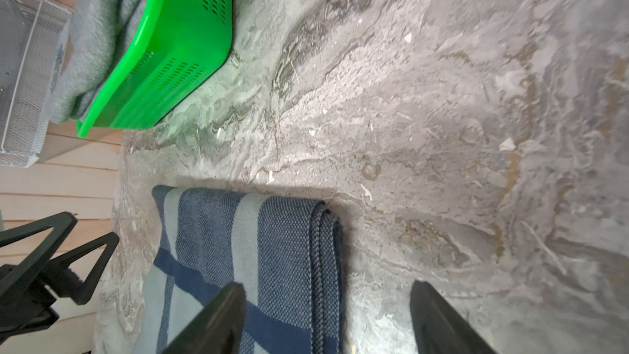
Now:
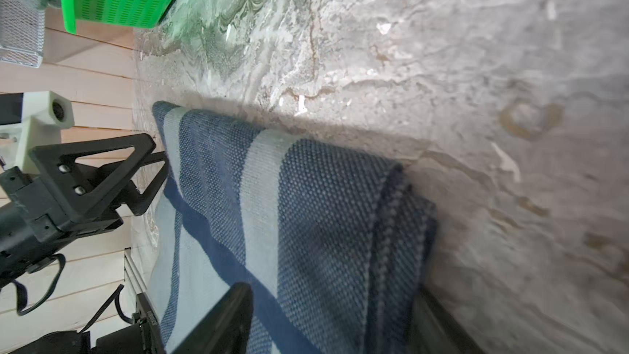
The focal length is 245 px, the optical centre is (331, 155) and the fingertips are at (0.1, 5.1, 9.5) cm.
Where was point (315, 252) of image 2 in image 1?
[281, 259]
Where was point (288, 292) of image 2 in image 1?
[265, 294]
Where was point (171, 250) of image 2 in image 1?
[158, 317]
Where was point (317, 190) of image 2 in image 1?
[280, 221]
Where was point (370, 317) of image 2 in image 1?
[314, 283]
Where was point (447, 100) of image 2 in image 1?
[341, 166]
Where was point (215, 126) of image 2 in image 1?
[211, 197]
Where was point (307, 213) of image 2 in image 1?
[275, 236]
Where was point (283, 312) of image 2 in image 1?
[262, 311]
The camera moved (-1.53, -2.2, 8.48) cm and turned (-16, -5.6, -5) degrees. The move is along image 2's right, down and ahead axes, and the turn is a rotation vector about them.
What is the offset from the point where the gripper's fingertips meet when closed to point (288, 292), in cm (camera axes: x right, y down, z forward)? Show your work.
In image 1: (265, 294)
Lens distortion: small
Without the rotation = (265, 294) rotated by (16, 5.6, 5) degrees = (288, 208)
Parallax in y = 208 − 292 = -84 px
Pixels from centre = 208 − 155 = 53 px
Depth = (focal length × move down − pixels from centre × move ahead) / parallax = (245 × (-2.2) − 53 × 8.48) / (-84) = (-539 − 449.44) / (-84) = -988.44 / (-84) = 11.8 cm
Right of the camera ≈ -2.0 cm
Down from the camera ≈ 6.1 cm
Offset = (right, down, depth) − fingertips = (-2.0, 6.1, 11.8) − (0.1, 5.1, 9.5) = (-2.1, 1.0, 2.3) cm
If I closed now, would that point be between the fingertips? no
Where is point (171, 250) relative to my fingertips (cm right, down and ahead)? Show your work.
In image 1: (158, 317)
Lens distortion: small, but non-square pixels can throw off triangulation
Estimated depth ≈ 25.1 cm
Right of the camera ≈ -16.4 cm
Down from the camera ≈ 9.1 cm
Offset = (right, down, depth) − fingertips = (-16.4, 9.1, 25.1) − (0.1, 5.1, 9.5) = (-16.5, 4.0, 15.6) cm
If I closed now, would that point be between the fingertips? no
